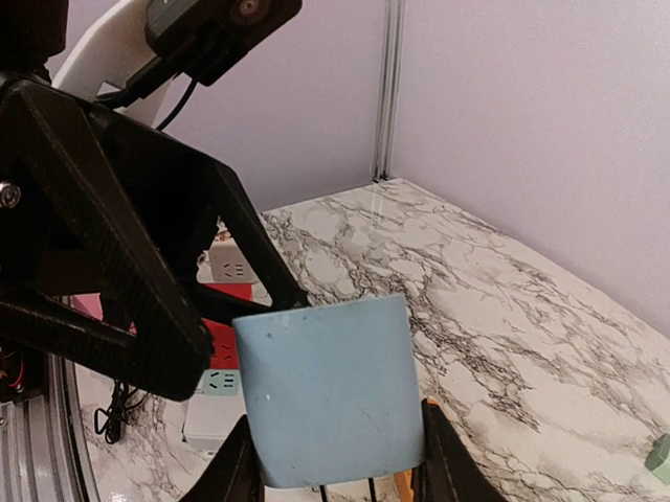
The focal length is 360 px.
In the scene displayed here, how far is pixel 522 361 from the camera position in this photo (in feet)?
1.211

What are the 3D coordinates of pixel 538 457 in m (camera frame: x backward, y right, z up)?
(-0.265, 0.203, -0.200)

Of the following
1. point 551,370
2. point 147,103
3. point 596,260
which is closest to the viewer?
point 147,103

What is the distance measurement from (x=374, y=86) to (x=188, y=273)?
0.743m

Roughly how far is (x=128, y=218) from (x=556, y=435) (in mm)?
400

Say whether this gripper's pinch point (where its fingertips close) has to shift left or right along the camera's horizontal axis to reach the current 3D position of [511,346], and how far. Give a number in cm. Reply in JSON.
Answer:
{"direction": "right", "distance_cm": 22.4}

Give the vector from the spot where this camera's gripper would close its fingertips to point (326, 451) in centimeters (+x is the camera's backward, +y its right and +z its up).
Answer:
(2.1, -0.1, 0.6)

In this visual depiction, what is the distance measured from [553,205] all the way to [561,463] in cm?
43.3

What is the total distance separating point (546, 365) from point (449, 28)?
2.039 ft

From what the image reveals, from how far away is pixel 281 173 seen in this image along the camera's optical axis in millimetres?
731

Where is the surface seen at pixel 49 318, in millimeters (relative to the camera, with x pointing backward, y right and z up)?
(-66, -65, -16)

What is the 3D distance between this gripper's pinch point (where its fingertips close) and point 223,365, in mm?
249

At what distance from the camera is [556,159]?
51.0 centimetres

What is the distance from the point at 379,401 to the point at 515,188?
63.5 centimetres

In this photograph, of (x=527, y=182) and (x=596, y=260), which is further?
(x=527, y=182)

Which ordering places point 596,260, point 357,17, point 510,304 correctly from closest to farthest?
point 510,304 → point 596,260 → point 357,17

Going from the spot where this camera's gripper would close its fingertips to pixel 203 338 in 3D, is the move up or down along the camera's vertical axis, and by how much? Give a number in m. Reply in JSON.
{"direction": "up", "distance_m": 0.034}

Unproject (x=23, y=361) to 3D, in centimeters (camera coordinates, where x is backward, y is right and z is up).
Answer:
(-30.9, -35.9, -13.4)

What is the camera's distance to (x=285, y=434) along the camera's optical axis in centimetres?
7.4

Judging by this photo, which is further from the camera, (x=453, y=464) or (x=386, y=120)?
(x=386, y=120)

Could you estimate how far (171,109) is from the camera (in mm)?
530

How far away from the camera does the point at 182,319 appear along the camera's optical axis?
0.065 meters

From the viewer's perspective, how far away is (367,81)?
29.46 inches

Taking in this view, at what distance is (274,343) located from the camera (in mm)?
77

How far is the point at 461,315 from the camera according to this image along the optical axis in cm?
43.6

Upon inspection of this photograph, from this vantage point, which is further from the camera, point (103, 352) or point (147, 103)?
point (147, 103)

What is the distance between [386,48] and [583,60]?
1.436 feet
